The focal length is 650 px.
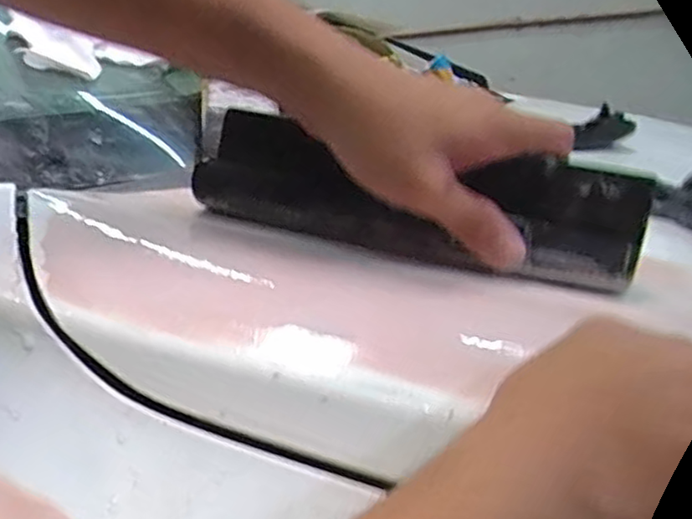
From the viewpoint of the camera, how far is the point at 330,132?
0.31 meters

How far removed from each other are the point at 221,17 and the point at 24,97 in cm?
32.7

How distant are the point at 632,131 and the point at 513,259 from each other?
0.39 meters

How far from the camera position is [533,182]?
0.33 m

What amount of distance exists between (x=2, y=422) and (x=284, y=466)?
0.12m

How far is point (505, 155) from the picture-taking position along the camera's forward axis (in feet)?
1.06

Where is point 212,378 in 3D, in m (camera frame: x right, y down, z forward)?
(-0.053, 0.047, 0.257)

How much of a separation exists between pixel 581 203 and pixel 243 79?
6.90 inches

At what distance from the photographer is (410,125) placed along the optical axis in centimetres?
29.5

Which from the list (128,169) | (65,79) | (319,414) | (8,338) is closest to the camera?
(319,414)

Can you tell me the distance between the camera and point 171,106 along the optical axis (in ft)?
2.03

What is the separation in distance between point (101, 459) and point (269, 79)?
178 millimetres

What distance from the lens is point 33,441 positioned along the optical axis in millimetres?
270

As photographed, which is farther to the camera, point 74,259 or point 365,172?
point 74,259

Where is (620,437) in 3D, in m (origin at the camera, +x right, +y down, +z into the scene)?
(0.080, 0.052, 0.191)

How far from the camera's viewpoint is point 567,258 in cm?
32.3

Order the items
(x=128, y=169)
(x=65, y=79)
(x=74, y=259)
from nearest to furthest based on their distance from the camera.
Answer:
(x=74, y=259), (x=128, y=169), (x=65, y=79)

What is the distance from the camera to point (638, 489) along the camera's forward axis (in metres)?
0.19

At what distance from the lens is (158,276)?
36.3 cm

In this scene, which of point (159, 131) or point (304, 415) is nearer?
point (304, 415)

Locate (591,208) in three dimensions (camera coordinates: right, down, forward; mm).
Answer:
(121, -25, 322)

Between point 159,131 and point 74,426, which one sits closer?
point 74,426

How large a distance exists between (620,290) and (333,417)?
0.17 m
